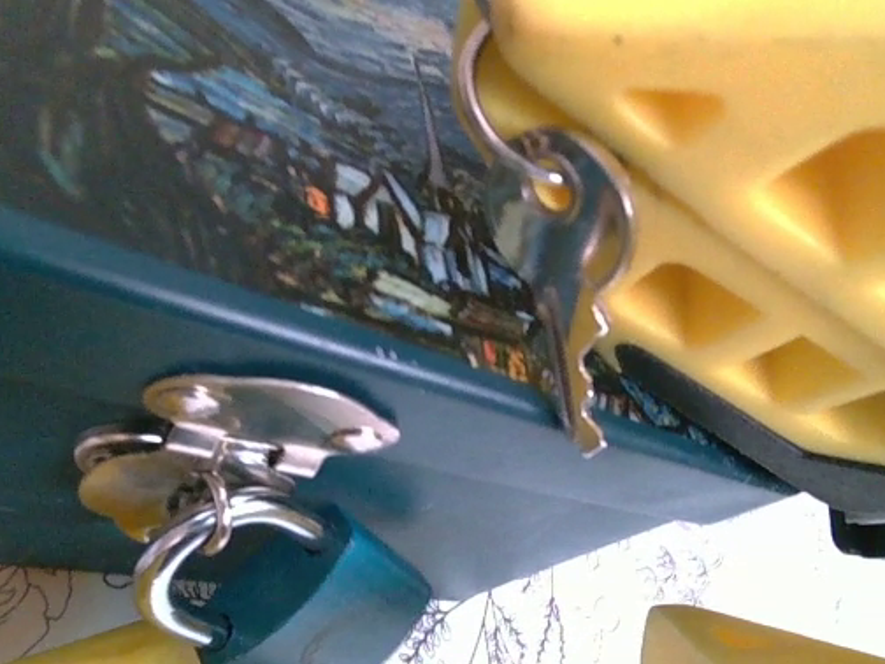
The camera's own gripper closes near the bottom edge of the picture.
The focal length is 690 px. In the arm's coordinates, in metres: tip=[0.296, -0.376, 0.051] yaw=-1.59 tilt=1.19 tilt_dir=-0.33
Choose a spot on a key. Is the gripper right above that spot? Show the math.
Key: pixel (568, 262)
Spot straight below the gripper: (424, 640)
Gap right in the picture ≈ -0.024 m (measured in the arm's xy plane; from this camera angle, the point appears right of the landing spot)
Gap up in the picture ≈ 0.015 m
Picture right, in the arm's axes = (cos(yaw), sin(yaw)) = (cos(-1.59), sin(-1.59)) = (-0.019, -1.000)
Picture up, in the arm's axes = (-sin(yaw), cos(yaw)) = (1.000, -0.019)
Move = gap right × picture right + gap up × picture up = -0.024 × (-0.019, -1.000) + 0.015 × (1.000, -0.019) = (0.015, 0.024) m
Target = tip + move = (0.296, -0.376) + (0.015, 0.024) = (0.311, -0.352) m
Length of the move = √(0.015² + 0.024²) = 0.028 m
Lined up (within 0.02 m)? 0.028 ≥ 0.02, so no
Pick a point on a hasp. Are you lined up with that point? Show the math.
Hasp: pixel (264, 425)
Spot straight below the gripper: (424, 640)
Gap right in the picture ≈ -0.040 m
Gap up in the picture ≈ 0.004 m
Picture right, in the arm's axes = (cos(yaw), sin(yaw)) = (cos(-1.59), sin(-1.59)) = (-0.019, -1.000)
Picture up, in the arm's axes = (-sin(yaw), cos(yaw)) = (1.000, -0.019)
Move = gap right × picture right + gap up × picture up = -0.040 × (-0.019, -1.000) + 0.004 × (1.000, -0.019) = (0.005, 0.040) m
Target = tip + move = (0.296, -0.376) + (0.005, 0.040) = (0.301, -0.336) m
Length of the move = √(0.005² + 0.040²) = 0.040 m
Lined up (within 0.02 m)? 0.040 ≥ 0.02, so no
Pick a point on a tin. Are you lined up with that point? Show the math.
Tin: pixel (60, 371)
Spot straight below the gripper: (424, 640)
Gap right in the picture ≈ -0.056 m
Gap up in the picture ≈ 0.004 m
Picture right, in the arm's axes = (cos(yaw), sin(yaw)) = (cos(-1.59), sin(-1.59)) = (-0.019, -1.000)
Picture up, in the arm's axes = (-sin(yaw), cos(yaw)) = (1.000, -0.019)
Move = gap right × picture right + gap up × picture up = -0.056 × (-0.019, -1.000) + 0.004 × (1.000, -0.019) = (0.005, 0.056) m
Target = tip + move = (0.296, -0.376) + (0.005, 0.056) = (0.301, -0.320) m
Length of the move = √(0.005² + 0.056²) = 0.056 m
Lined up (within 0.02 m)? 0.056 ≥ 0.02, so no
